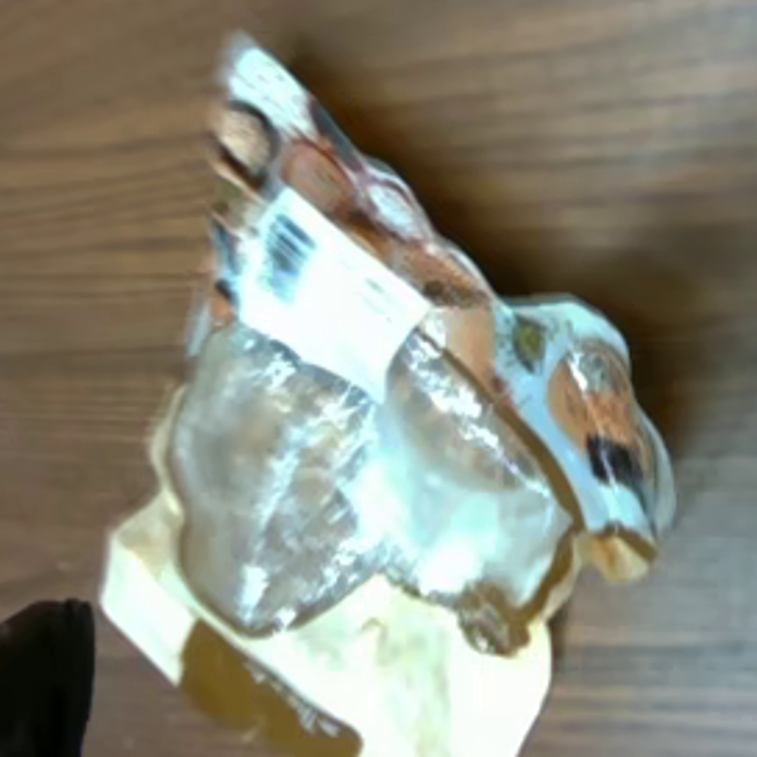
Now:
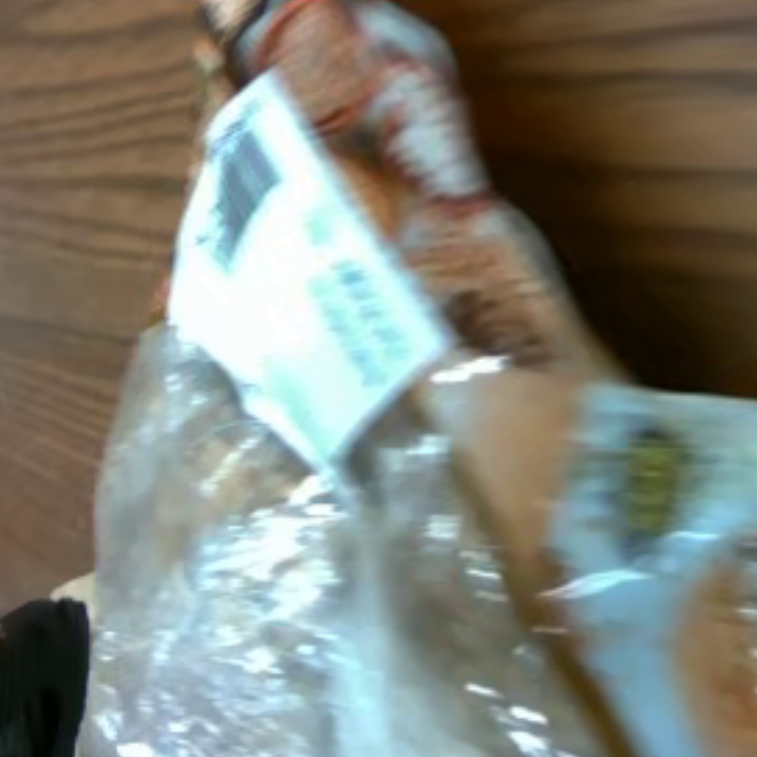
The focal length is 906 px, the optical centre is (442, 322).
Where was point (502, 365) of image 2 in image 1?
[455, 310]
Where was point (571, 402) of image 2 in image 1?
[491, 317]
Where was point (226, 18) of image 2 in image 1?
[250, 159]
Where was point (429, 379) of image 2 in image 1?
[425, 324]
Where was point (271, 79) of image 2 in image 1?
[292, 191]
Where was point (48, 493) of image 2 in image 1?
[76, 472]
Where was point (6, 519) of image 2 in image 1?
[30, 504]
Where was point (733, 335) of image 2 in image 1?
[538, 276]
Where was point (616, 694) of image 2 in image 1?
[532, 424]
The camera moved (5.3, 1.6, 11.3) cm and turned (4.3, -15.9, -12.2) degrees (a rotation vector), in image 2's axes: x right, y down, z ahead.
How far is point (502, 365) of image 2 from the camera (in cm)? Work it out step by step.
Match in image 1: (455, 310)
Lens distortion: small
With the camera's turn undone = (455, 310) rotated by (-4.3, 15.9, 12.2) degrees = (708, 410)
Parallax in x = 708 - 502 = 206 px
Pixels from centre = 708 - 442 = 266 px
Depth = (focal length * move right - pixels from centre * move ahead) / parallax = (906 * 5.3 - 266 * 11.3) / 206 = (4801.8 - 3005.8) / 206 = 1796 / 206 = 8.7 cm
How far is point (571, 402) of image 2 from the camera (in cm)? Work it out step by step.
Match in image 1: (491, 317)
Lens distortion: small
With the camera's turn undone = (491, 317) rotated by (-4.3, 15.9, 12.2) degrees = (745, 426)
Parallax in x = 745 - 571 = 174 px
Pixels from centre = 745 - 442 = 303 px
Depth = (focal length * move right - pixels from centre * move ahead) / parallax = (906 * 5.3 - 303 * 11.3) / 174 = (4801.8 - 3423.9) / 174 = 1377.9 / 174 = 7.9 cm
